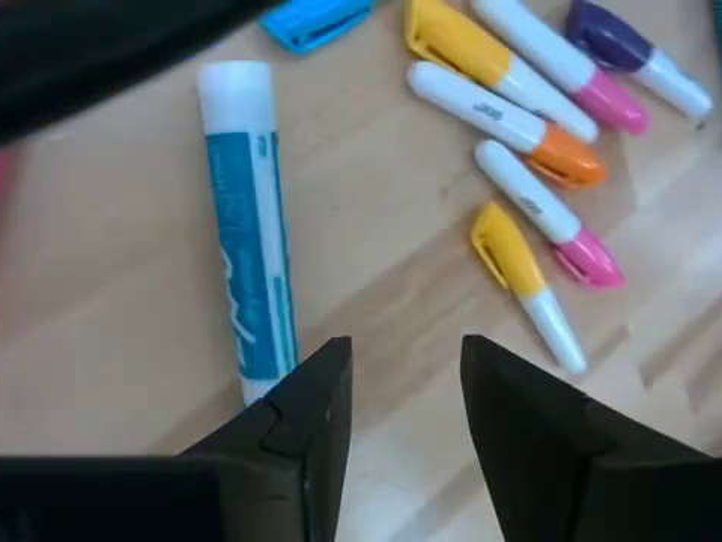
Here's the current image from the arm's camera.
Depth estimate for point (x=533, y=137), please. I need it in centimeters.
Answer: The camera is 16.4 cm from point (x=533, y=137).
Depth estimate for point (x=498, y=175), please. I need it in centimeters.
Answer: The camera is 16.5 cm from point (x=498, y=175).
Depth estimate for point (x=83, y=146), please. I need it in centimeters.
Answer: The camera is 11.8 cm from point (x=83, y=146).
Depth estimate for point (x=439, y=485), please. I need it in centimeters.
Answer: The camera is 18.8 cm from point (x=439, y=485).
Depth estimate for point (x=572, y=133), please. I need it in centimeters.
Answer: The camera is 17.4 cm from point (x=572, y=133).
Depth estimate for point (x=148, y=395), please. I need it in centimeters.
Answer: The camera is 13.5 cm from point (x=148, y=395).
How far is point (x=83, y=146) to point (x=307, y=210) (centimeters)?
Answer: About 5.9 cm apart.
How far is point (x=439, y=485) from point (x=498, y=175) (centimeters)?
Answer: It comes to 11.9 cm.
